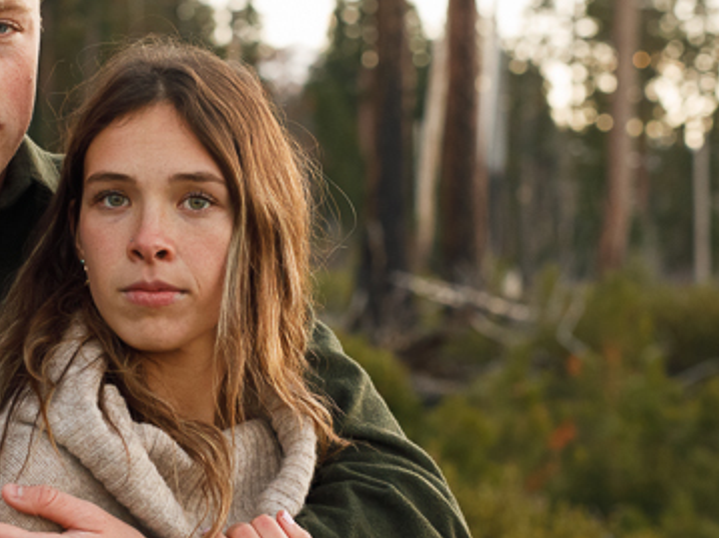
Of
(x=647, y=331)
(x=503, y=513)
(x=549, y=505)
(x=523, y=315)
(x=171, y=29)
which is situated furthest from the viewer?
(x=523, y=315)

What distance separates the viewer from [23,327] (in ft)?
6.07

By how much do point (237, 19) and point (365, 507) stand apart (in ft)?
165

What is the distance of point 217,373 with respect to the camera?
77.1 inches

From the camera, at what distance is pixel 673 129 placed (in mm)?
53179

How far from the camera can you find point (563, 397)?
11.8 meters

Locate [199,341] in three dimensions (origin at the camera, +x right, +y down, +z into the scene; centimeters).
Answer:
(-25, 11, 195)

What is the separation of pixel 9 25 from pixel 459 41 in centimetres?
1459

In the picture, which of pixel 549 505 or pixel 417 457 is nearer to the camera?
pixel 417 457

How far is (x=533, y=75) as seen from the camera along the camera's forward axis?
60.6 meters

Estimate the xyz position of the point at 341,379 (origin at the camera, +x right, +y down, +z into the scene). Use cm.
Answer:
(-3, 19, 215)

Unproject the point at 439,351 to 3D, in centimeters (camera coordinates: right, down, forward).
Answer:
(92, 96, 1464)

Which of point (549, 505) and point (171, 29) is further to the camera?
point (549, 505)

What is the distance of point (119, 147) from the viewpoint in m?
1.89

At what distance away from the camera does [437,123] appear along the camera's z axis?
2859cm

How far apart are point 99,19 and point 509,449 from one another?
41.7 meters

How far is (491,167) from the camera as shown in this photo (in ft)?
131

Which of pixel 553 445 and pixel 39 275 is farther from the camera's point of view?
pixel 553 445

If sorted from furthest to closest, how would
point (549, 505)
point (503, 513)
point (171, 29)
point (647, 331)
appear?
point (647, 331)
point (549, 505)
point (503, 513)
point (171, 29)

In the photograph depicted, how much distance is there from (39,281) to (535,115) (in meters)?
62.9

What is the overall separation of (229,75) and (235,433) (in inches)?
22.4

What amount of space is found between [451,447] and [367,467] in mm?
6678

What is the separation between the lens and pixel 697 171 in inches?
1842
